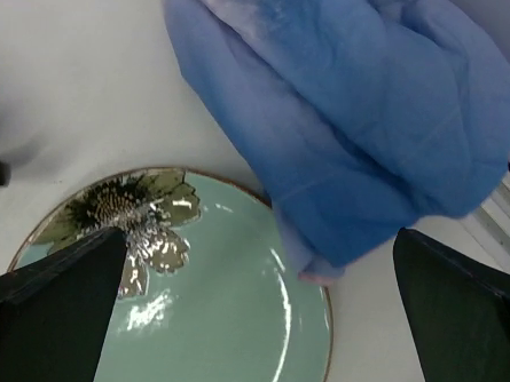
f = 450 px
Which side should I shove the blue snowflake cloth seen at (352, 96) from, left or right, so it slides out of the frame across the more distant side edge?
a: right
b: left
a
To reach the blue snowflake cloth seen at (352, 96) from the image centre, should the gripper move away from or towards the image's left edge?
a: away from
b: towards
a
